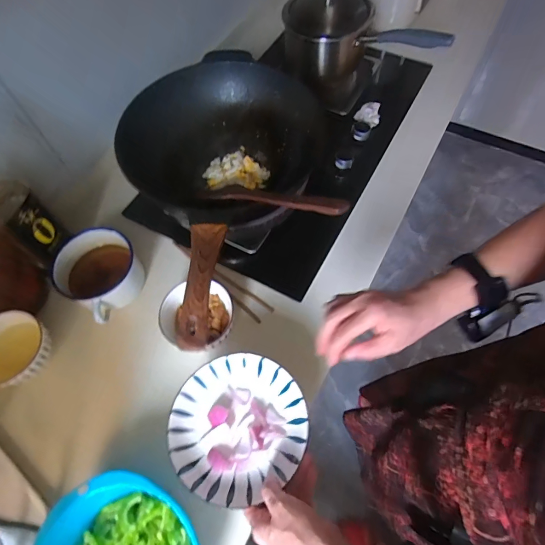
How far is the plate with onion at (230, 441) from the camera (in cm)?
48.5
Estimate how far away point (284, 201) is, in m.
0.51
